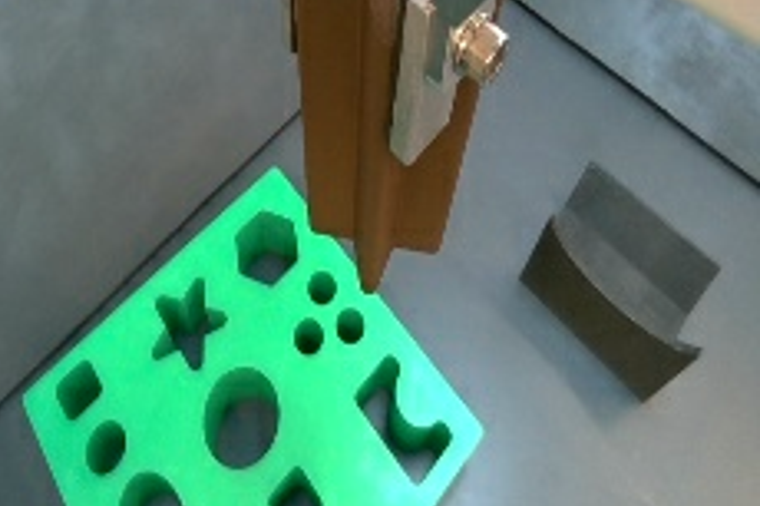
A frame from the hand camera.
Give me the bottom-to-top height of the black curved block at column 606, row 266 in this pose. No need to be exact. It's 0.06 meters tall.
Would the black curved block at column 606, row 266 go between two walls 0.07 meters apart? no
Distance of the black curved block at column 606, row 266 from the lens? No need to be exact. Its depth is about 0.46 meters.
